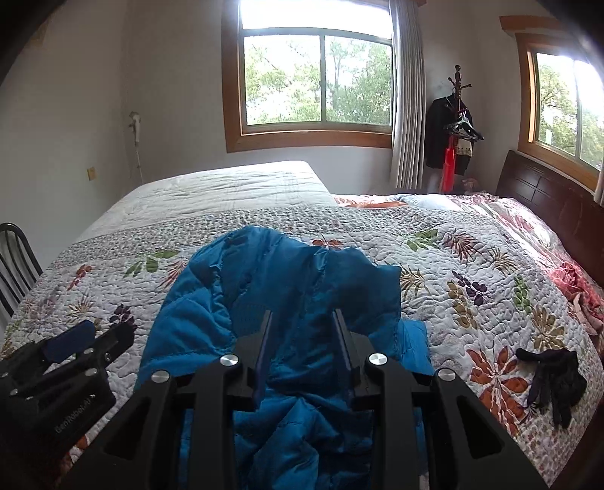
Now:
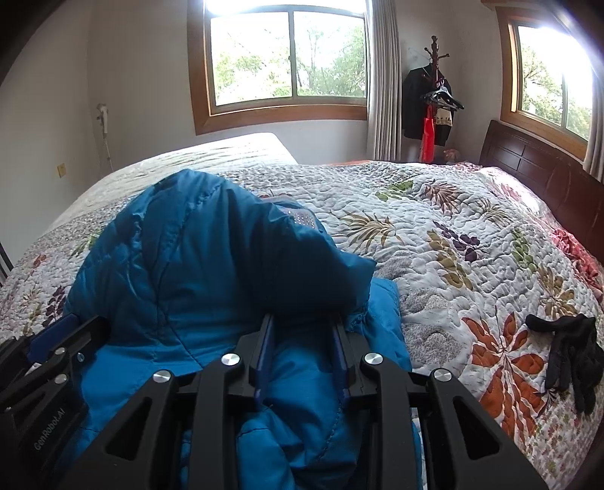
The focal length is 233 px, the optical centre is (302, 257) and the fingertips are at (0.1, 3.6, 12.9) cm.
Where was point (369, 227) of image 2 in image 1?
[406, 279]
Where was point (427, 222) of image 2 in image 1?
[448, 273]
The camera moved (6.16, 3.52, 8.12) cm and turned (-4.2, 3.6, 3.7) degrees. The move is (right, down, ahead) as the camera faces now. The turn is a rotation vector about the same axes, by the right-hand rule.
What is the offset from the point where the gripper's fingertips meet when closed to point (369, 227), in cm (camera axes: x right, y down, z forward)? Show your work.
Match in image 1: (406, 279)
Lens distortion: too large to triangulate
Depth: about 26.2 cm
Right of the camera: about 7.9 cm
Down from the camera: about -3.5 cm
From the fingertips = (right, down, depth) - fingertips = (7.9, -3.5, 26.2) - (0.1, 3.6, 12.9) = (7.8, -7.1, 13.3) cm
Between the fingers? no
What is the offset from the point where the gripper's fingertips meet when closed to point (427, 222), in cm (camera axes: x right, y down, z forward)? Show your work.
Match in image 1: (448, 273)
Lens distortion: too large to triangulate
Depth: about 28.7 cm
Right of the camera: about 17.5 cm
Down from the camera: about -4.9 cm
From the fingertips = (right, down, depth) - fingertips = (17.5, -4.9, 28.7) - (0.1, 3.6, 12.9) = (17.4, -8.5, 15.8) cm
Between the fingers? no
